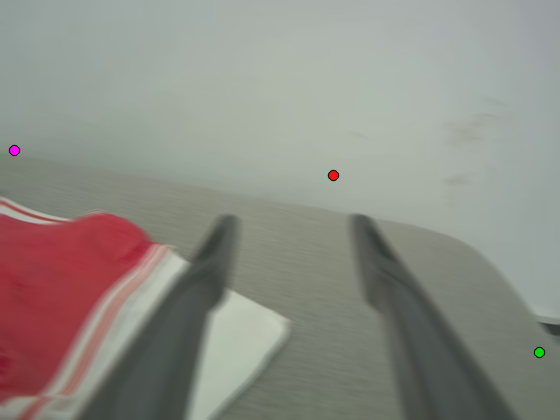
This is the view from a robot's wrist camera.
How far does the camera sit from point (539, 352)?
Around 245 mm
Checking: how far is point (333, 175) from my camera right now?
Around 550 mm
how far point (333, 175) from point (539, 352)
Around 389 mm
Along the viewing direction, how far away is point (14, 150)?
Around 602 mm
